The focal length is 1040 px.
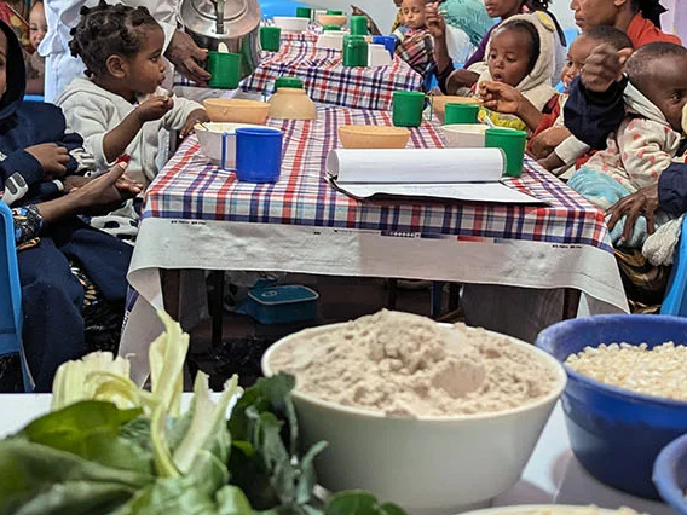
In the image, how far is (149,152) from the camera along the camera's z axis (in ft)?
10.5

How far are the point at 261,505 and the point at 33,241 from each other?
1780 mm

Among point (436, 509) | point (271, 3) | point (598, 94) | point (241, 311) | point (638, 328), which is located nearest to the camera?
point (436, 509)

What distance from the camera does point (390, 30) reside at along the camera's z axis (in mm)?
8638

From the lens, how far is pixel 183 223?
1882 millimetres

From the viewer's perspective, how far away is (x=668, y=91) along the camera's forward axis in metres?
2.82

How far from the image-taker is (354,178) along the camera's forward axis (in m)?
1.93

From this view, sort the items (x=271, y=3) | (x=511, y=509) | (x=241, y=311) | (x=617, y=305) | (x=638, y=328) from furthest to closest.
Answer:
(x=271, y=3) > (x=241, y=311) > (x=617, y=305) > (x=638, y=328) > (x=511, y=509)

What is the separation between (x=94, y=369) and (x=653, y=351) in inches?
20.9

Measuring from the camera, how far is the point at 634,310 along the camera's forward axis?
8.05 ft

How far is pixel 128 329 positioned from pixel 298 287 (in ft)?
6.64

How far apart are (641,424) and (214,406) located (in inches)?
13.9

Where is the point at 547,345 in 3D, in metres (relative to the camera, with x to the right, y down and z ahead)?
(0.20, 0.08, 1.00)

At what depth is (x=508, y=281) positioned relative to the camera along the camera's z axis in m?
1.93

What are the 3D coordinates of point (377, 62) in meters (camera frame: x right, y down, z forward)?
(0.15, -0.82, 4.30)

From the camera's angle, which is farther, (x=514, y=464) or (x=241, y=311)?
(x=241, y=311)

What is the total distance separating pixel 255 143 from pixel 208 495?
1.38 metres

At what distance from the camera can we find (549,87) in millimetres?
3760

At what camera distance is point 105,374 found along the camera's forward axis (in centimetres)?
84

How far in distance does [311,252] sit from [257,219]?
0.12m

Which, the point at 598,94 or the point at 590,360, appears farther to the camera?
the point at 598,94

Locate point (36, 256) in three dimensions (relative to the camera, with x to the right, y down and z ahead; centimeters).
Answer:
(-66, -1, 237)

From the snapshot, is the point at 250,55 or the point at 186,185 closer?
the point at 186,185
